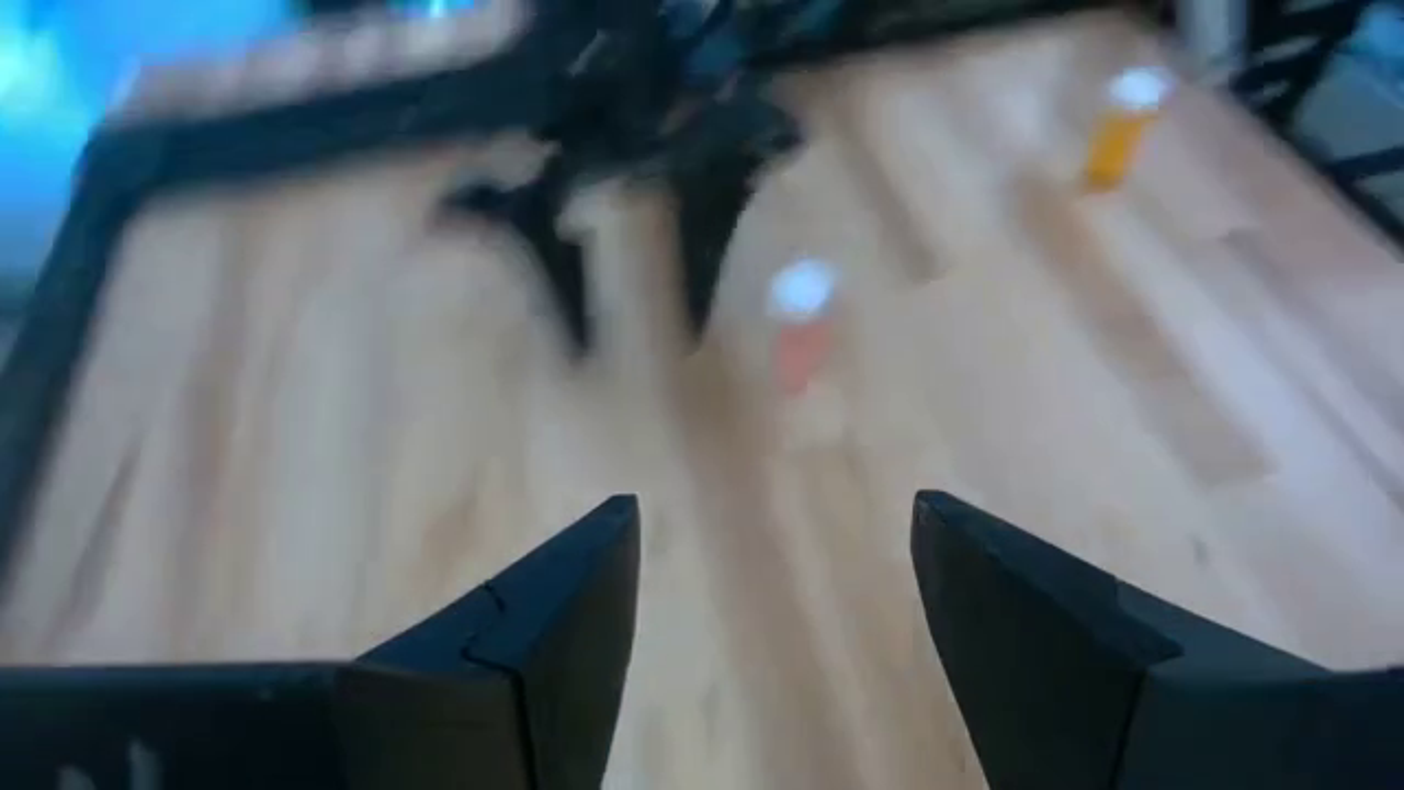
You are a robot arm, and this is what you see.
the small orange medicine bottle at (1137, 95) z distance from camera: 37.6 centimetres
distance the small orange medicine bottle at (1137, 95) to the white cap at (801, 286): 22.8 centimetres
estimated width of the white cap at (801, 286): 2.7 centimetres
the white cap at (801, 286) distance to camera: 31.4 centimetres
